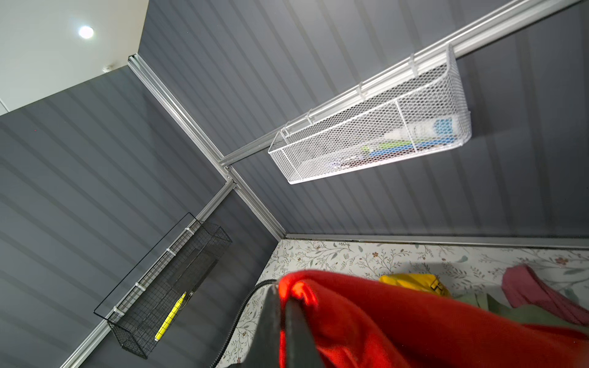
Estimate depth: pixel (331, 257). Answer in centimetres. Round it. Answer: roughly 76 centimetres
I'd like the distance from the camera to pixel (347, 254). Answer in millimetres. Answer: roughly 728 millimetres
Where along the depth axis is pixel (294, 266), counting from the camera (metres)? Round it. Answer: roughly 0.84 metres
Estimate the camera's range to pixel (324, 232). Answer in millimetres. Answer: roughly 909 millimetres
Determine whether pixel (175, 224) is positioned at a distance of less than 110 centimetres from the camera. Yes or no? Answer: yes
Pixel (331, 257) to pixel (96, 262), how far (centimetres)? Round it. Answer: roughly 75 centimetres
